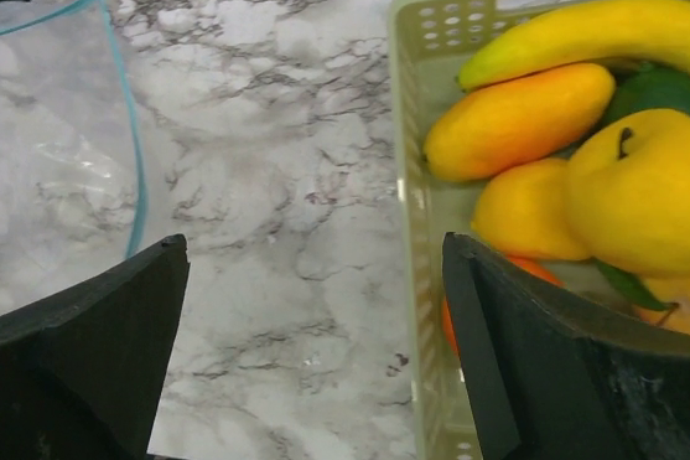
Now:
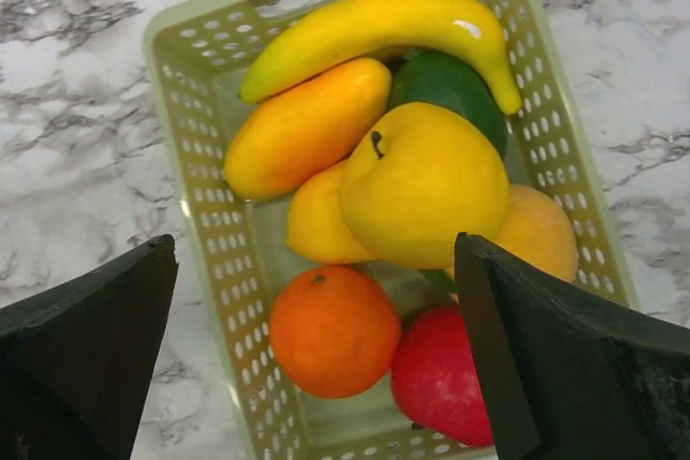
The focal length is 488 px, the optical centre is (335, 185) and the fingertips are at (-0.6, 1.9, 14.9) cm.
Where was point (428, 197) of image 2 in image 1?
[686, 198]
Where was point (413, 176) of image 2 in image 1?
[672, 176]
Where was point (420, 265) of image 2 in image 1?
[644, 269]
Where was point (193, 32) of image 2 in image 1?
[431, 12]
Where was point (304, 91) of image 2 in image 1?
[523, 85]
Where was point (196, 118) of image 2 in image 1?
[409, 94]
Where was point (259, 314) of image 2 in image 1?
[427, 289]
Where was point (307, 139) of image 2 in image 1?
[521, 130]
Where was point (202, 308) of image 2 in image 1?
[365, 273]
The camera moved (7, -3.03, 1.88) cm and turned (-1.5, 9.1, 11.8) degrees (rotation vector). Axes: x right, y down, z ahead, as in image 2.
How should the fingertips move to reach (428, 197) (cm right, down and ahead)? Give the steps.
Match in image 1: (686, 198)
Lens distortion: small
Without the rotation = (686, 198) rotated by (1.5, -9.1, -11.8) degrees = (575, 127)
Disparity in x = 575 − 428 = 147 px
Pixels from centre = 575 − 335 = 240 px
Depth = (focal length × move right − pixels from centre × move ahead) ÷ disparity = (488 × 7 − 240 × 1.88) ÷ 147 = (3416 − 451.2) ÷ 147 = 2964.8 ÷ 147 = 20.2 cm
Right of the camera = (x − centre x) × depth ÷ focal length = (428 − 335) × 20.2 ÷ 488 = 3.8 cm
Down from the camera = (y − centre y) × depth ÷ focal length = (197 − 185) × 20.2 ÷ 488 = 0.5 cm
Offset = (right, down, depth) − fingertips = (3.8, 0.5, 20.2) − (-0.6, 1.9, 14.9) = (4.4, -1.4, 5.3) cm
Between the fingers? no
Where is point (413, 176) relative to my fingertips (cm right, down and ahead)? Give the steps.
Match in image 1: (672, 176)
Lens distortion: small
Without the rotation = (672, 176) rotated by (1.5, -9.1, -11.8) degrees = (560, 109)
Disparity in x = 560 − 413 = 147 px
Pixels from centre = 560 − 335 = 225 px
Depth = (focal length × move right − pixels from centre × move ahead) ÷ disparity = (488 × 7 − 225 × 1.88) ÷ 147 = (3416 − 423) ÷ 147 = 2993 ÷ 147 = 20.4 cm
Right of the camera = (x − centre x) × depth ÷ focal length = (413 − 335) × 20.4 ÷ 488 = 3.3 cm
Down from the camera = (y − centre y) × depth ÷ focal length = (176 − 185) × 20.4 ÷ 488 = -0.4 cm
Offset = (right, down, depth) − fingertips = (3.3, -0.4, 20.4) − (-0.6, 1.9, 14.9) = (3.9, -2.3, 5.5) cm
Between the fingers? no
